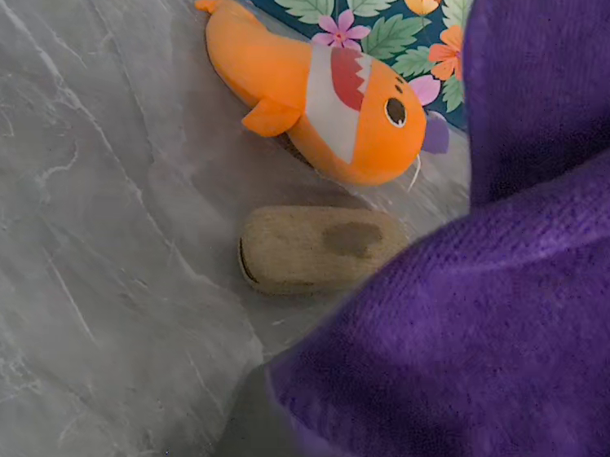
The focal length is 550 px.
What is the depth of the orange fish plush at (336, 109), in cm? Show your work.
Actual size ≈ 19.8 cm
Opposite edges: (207, 39), (418, 153)
Size in the image = √((418 − 207)² + (153 − 39)²) = 240 px
Distance = focal length × actual size ÷ size in the image = 550 × 19.8 ÷ 240 = 45.4 cm
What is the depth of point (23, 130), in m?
0.36
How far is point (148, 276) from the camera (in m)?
0.37
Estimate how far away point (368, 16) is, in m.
0.59
